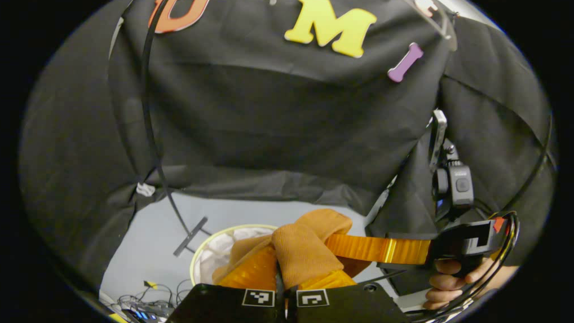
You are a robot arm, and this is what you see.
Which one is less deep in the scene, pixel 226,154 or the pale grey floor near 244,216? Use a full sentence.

Looking at pixel 226,154 and the pale grey floor near 244,216, what sits nearer the lens is pixel 226,154.

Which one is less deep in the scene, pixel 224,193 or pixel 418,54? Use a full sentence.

Looking at pixel 224,193 and pixel 418,54, what sits nearer the lens is pixel 418,54.

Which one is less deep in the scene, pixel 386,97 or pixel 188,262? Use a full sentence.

Looking at pixel 386,97 and pixel 188,262, what sits nearer the lens is pixel 386,97.

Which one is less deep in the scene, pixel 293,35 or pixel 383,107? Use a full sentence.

Looking at pixel 293,35 and pixel 383,107, what sits nearer the lens is pixel 293,35.

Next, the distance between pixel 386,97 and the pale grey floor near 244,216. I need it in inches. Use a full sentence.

The distance separating pixel 386,97 and the pale grey floor near 244,216 is roughly 44.4 inches.

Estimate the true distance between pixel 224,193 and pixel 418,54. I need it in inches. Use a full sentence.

Going straight from pixel 224,193 to pixel 418,54 covers 56.3 inches.

